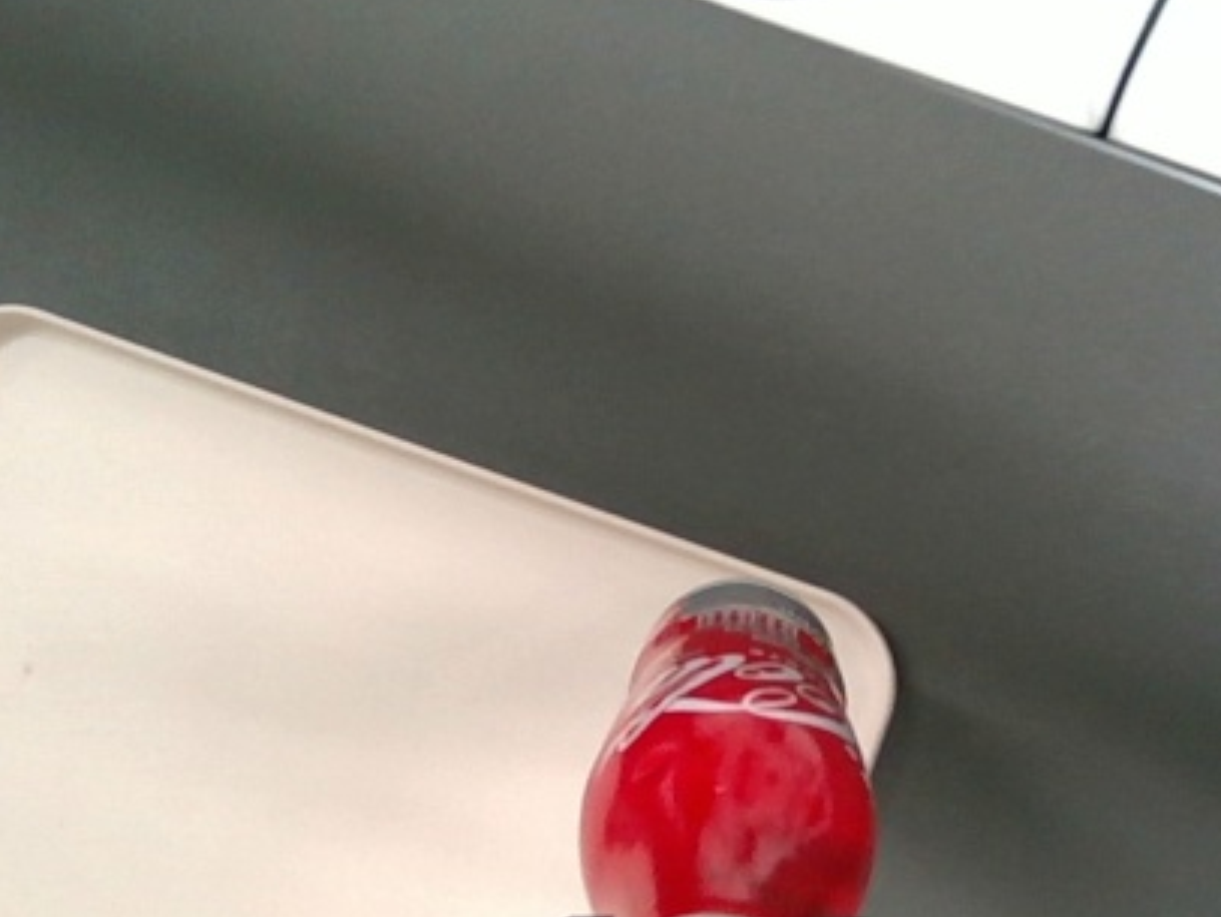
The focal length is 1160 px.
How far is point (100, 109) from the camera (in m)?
0.44
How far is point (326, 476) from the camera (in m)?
0.43
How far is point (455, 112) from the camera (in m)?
0.43
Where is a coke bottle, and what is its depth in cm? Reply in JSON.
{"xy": [723, 828], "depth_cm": 16.8}
